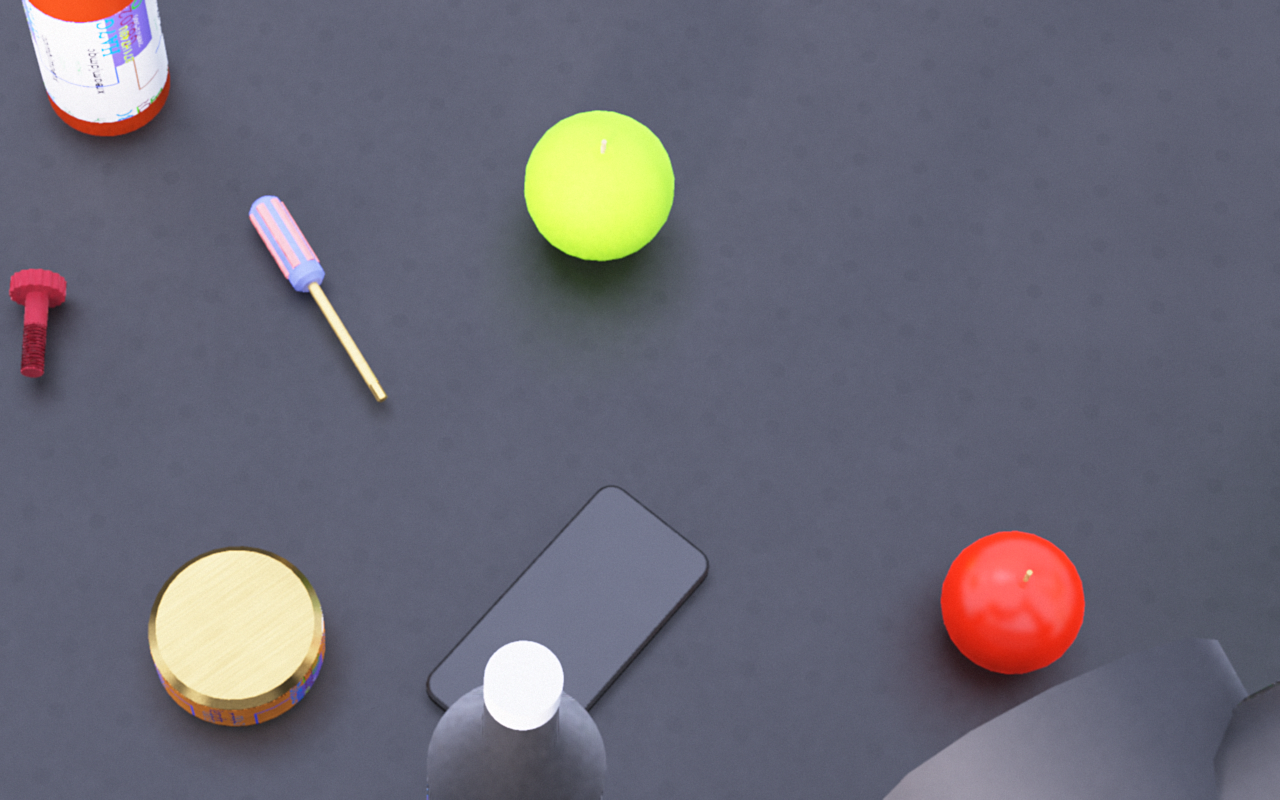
* **3D dist the spot at (447, 728) to the spot at (871, 61):** 0.5 m
* **depth of the spot at (871, 61):** 1.5 m
* **the phone at (584, 600) distance to camera:** 1.3 m
* **the can at (237, 636) distance from viewpoint:** 1.3 m
* **distance from camera to the screwdriver at (304, 272):** 1.4 m
* **the can at (237, 636) to the bolt at (36, 304) straight line:** 0.2 m
* **the phone at (584, 600) to the screwdriver at (304, 272) dist:** 0.2 m
* **the bolt at (36, 304) camera depth:** 1.4 m
